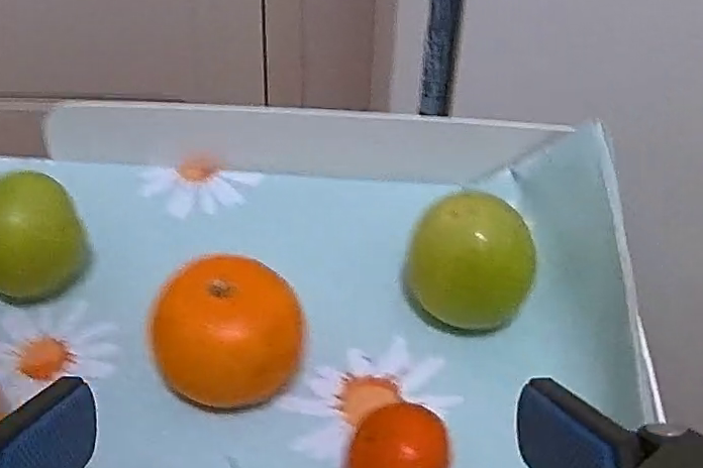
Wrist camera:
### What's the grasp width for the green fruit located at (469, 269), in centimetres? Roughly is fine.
5 centimetres

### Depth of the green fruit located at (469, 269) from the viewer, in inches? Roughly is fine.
11 inches

